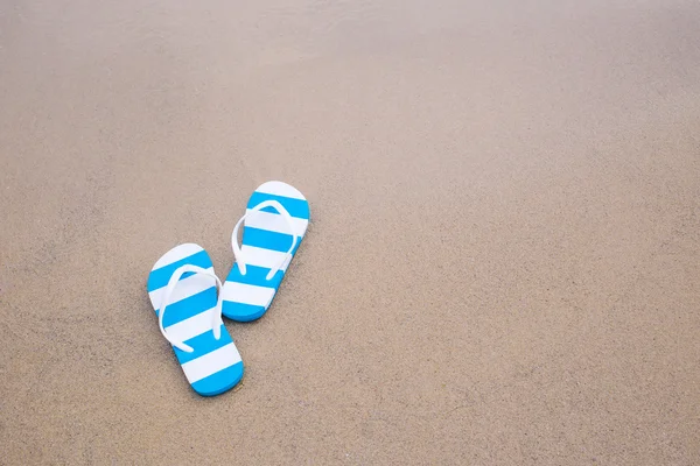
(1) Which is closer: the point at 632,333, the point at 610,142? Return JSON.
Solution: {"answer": "point at 632,333"}
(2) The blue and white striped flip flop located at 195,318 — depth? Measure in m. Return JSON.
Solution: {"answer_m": 1.34}
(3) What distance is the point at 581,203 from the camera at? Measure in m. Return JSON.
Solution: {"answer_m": 1.47}
